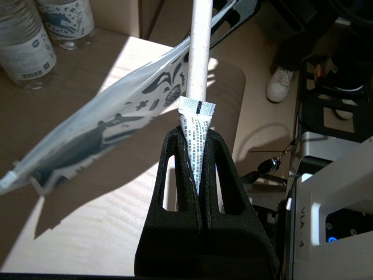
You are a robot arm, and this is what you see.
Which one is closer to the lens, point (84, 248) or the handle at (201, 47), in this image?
The handle at (201, 47)
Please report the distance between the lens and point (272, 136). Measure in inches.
49.1 in
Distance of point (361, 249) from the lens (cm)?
26.6 cm
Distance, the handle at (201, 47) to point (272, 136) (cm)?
119.3 cm
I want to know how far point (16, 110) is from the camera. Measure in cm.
32.9 cm
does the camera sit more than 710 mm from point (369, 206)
No
